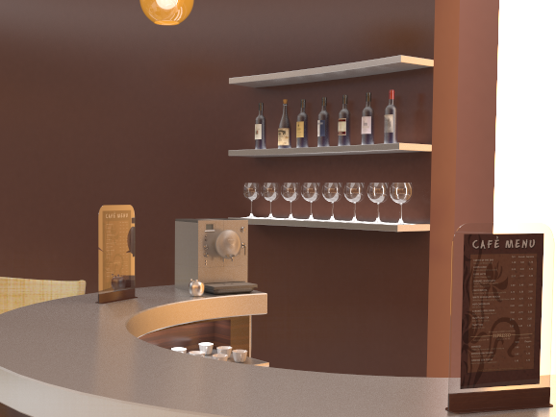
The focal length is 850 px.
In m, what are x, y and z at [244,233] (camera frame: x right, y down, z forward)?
(-0.16, 0.12, 4.10)

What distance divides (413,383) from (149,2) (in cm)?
309

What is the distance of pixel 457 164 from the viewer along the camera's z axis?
5746 millimetres

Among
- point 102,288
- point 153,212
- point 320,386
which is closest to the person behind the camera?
point 320,386

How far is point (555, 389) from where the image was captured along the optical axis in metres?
2.10

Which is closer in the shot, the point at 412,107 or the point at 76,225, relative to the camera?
the point at 412,107

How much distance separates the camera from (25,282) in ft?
18.1

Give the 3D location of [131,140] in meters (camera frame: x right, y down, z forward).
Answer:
(-1.05, -0.48, 6.08)

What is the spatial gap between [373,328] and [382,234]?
54cm

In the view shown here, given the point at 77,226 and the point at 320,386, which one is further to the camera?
the point at 77,226

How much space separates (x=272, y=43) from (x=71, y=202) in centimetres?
201

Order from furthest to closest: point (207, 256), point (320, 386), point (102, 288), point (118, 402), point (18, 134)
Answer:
point (18, 134)
point (207, 256)
point (102, 288)
point (320, 386)
point (118, 402)

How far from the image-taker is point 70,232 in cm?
633

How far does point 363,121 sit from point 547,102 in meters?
1.08

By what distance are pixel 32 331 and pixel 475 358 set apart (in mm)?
1569

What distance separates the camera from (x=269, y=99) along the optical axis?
5444 millimetres

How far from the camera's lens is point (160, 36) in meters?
5.95

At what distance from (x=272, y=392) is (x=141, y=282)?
415 cm

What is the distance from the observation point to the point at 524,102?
5.07 metres

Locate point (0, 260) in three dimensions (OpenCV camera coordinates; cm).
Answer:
(-217, 41, 656)

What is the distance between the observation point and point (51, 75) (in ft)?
20.9

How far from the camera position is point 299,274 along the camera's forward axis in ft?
17.4
